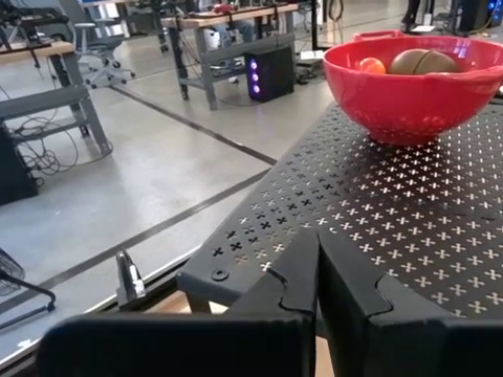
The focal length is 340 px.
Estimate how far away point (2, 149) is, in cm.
209.3
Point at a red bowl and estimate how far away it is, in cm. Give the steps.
Position in the image: (407, 108)
Edge pixels: (327, 80), (491, 97)
Span in pixels = sqrt((491 - 327)**2 + (97 - 80)**2) = 165 px
Physical span ~ 12.1 cm
Depth = focal length * physical span / span in pixels = 340 * 12.1 / 165 = 24.9 cm
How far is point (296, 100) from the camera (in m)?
3.495
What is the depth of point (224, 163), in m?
2.441
